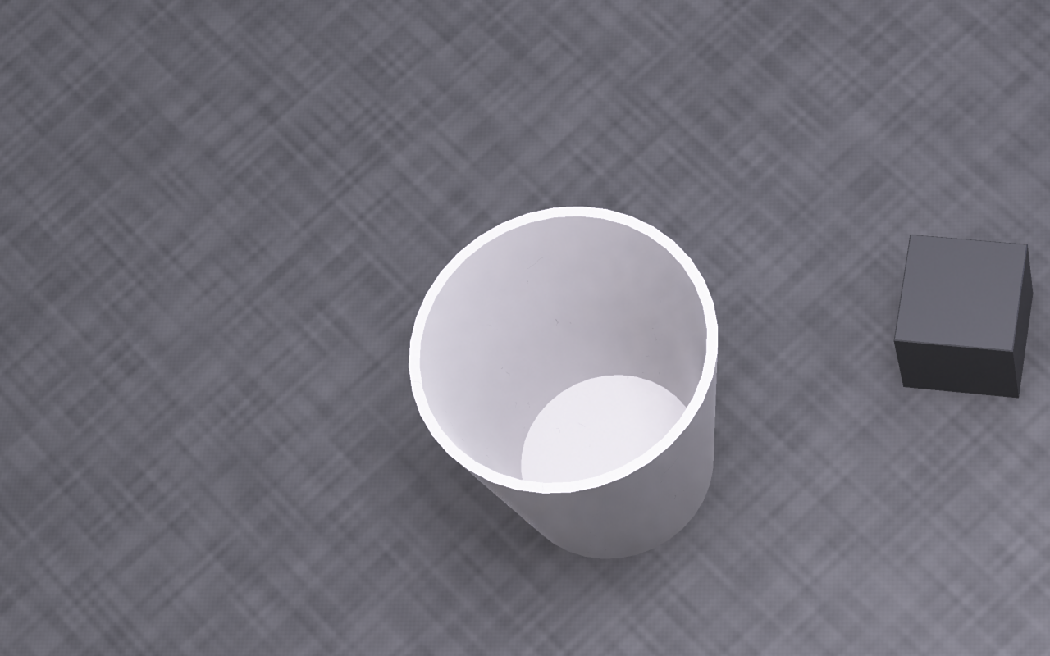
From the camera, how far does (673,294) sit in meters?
0.916

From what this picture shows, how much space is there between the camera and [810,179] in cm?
99.6

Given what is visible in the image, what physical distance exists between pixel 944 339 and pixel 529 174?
0.158m

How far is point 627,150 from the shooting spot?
1.013 m

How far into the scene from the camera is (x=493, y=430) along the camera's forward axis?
3.117 ft

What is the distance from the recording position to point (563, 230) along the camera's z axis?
3.001 ft

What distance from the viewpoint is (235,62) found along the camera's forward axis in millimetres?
1054

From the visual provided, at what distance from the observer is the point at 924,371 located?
0.948 m

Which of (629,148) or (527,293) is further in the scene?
(629,148)

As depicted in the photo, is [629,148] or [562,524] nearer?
[562,524]

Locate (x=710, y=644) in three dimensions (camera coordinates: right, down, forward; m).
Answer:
(0.054, 0.093, 0.939)

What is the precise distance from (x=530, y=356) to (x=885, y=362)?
10.8 cm

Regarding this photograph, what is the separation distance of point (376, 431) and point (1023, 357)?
0.652ft

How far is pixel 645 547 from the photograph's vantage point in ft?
3.118

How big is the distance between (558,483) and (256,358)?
6.51 inches

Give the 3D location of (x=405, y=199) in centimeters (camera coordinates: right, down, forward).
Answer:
(-3.8, -4.1, 102.1)

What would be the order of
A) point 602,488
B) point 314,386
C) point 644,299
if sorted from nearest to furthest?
point 602,488
point 644,299
point 314,386
